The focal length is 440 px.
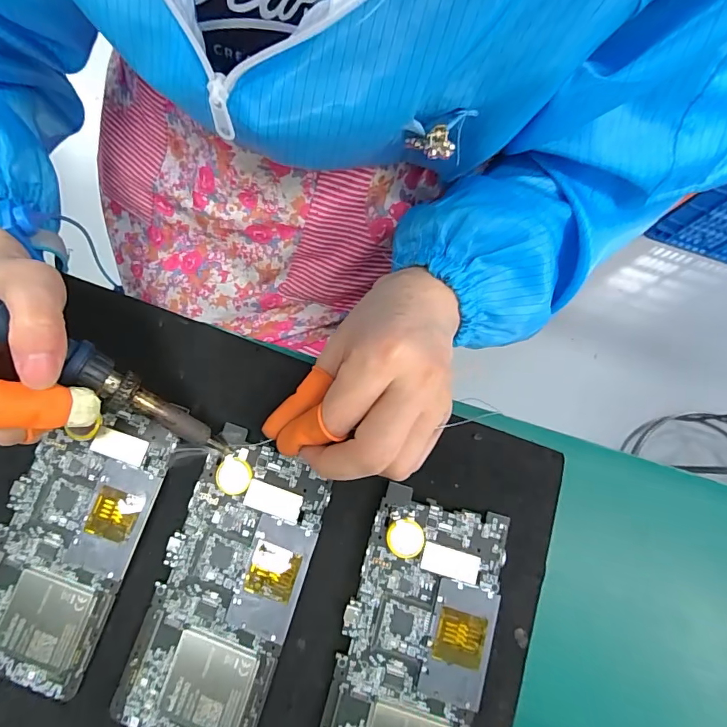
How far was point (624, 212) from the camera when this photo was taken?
0.314 m

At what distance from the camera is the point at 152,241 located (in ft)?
1.265

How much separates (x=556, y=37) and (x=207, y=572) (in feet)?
0.979

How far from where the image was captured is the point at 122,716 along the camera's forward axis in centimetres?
19.9

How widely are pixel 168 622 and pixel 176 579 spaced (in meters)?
0.021

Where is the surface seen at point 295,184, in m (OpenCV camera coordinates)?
(-0.052, -0.130, 0.318)

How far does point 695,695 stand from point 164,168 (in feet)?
2.078

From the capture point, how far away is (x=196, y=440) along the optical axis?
0.220m

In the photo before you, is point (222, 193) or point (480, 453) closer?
point (480, 453)

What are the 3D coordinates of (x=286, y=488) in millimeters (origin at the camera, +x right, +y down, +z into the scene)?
(-44, 69, 234)

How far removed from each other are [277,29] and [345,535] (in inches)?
10.32

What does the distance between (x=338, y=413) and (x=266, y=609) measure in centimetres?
11.1

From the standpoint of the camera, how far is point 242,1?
0.209 meters

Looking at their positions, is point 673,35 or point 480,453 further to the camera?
point 480,453

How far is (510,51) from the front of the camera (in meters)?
0.210

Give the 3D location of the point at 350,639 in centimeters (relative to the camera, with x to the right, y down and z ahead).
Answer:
(-0.8, 14.3, 22.3)

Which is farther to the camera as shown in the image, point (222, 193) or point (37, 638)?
point (222, 193)

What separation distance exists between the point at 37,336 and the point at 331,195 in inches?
8.89

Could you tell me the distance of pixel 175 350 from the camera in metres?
0.255

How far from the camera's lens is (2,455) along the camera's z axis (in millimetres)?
220

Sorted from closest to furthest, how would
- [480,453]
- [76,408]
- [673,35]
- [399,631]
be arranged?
[76,408], [673,35], [399,631], [480,453]

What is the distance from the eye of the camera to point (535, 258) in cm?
25.5

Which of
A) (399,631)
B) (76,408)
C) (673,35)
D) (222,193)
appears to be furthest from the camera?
(222,193)
